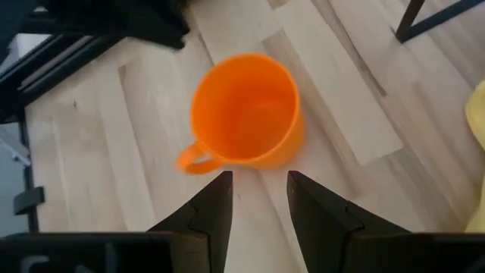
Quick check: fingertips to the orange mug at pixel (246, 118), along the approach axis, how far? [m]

0.170 m.

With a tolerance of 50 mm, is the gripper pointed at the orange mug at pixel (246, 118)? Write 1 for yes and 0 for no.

1

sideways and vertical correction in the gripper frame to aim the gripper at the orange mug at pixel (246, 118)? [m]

0.006 m left and 0.021 m down.

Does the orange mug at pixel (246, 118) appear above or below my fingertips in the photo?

Above.

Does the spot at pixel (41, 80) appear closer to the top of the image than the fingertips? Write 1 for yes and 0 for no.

1.

